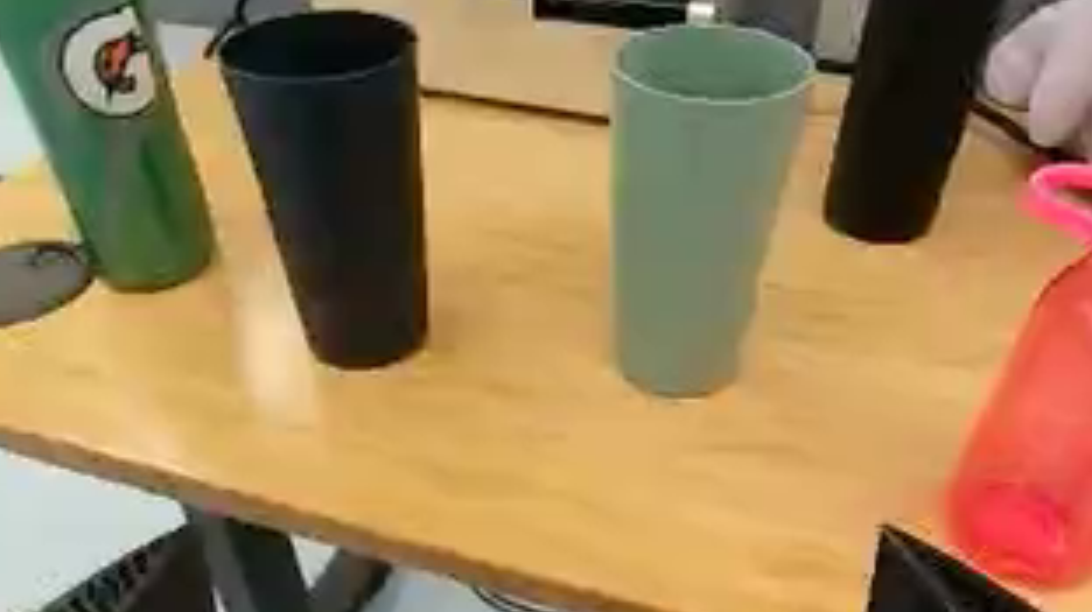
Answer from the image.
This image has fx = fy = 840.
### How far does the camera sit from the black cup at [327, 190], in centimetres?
36.6 cm

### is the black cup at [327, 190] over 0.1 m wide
Nope

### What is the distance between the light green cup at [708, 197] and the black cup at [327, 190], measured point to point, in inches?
6.5 in

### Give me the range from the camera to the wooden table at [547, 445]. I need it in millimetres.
399 mm

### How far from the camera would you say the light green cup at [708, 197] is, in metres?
0.348 m

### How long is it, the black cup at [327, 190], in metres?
0.171 m

